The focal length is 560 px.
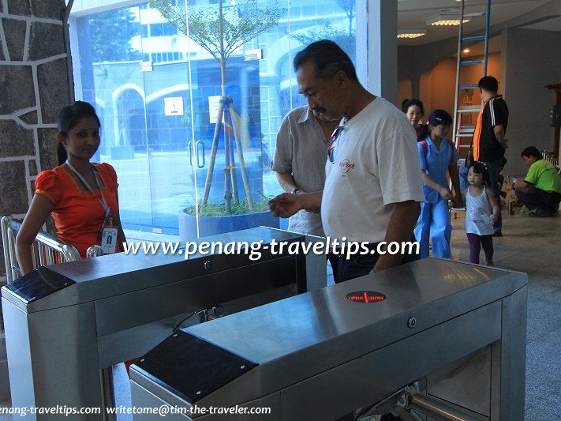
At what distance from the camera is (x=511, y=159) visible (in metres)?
12.3

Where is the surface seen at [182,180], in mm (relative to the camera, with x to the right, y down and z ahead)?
(-845, -259, 4841)

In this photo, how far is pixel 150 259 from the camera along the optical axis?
5.68 ft

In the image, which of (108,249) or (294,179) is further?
(294,179)

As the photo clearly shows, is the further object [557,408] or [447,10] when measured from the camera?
[447,10]

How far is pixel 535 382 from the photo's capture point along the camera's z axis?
8.84 ft

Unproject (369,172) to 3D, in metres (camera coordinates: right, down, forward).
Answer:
(0.26, -0.11, 1.67)

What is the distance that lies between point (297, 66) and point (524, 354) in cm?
104

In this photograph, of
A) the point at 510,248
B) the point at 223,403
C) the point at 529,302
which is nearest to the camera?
the point at 223,403

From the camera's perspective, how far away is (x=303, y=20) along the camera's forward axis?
4.39 m

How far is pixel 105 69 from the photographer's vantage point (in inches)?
210

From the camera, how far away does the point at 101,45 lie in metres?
5.34

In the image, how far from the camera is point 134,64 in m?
5.13

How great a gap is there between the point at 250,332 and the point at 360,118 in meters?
0.86

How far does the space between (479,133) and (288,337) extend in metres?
4.71

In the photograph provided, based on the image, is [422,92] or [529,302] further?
[422,92]

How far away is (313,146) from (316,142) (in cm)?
2

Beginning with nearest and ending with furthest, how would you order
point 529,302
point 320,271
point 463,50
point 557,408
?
point 320,271 → point 557,408 → point 529,302 → point 463,50

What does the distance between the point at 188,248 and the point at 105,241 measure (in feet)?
1.86

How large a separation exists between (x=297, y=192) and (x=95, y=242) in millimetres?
886

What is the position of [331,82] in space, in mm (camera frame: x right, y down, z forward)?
(154, -384, 1693)

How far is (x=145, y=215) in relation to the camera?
545 cm

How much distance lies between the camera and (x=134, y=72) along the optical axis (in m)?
5.13
